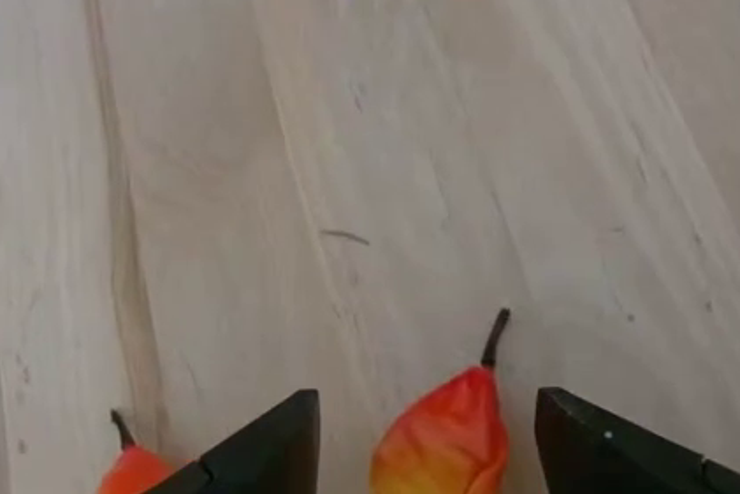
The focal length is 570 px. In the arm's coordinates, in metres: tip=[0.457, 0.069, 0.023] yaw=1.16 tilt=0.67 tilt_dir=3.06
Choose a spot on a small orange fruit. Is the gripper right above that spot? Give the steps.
Small orange fruit: pixel (440, 457)
Where the gripper would land: (426, 408)
Offset right in the picture ≈ 0.002 m
Offset up in the picture ≈ -0.009 m
Picture right, in the arm's axes = (cos(yaw), sin(yaw)) = (cos(1.16), sin(1.16)) = (0.399, 0.917)
Picture up, in the arm's axes = (-sin(yaw), cos(yaw)) = (-0.917, 0.399)
Move = offset right × picture right + offset up × picture up = 0.002 × (0.399, 0.917) + (-0.009) × (-0.917, 0.399) = (0.009, -0.002) m
Target = tip + move = (0.457, 0.069) + (0.009, -0.002) = (0.466, 0.067) m
Length of the move = √(0.009² + (-0.002)²) = 0.009 m
Lined up (within 0.02 m)? 0.009 < 0.02, so yes
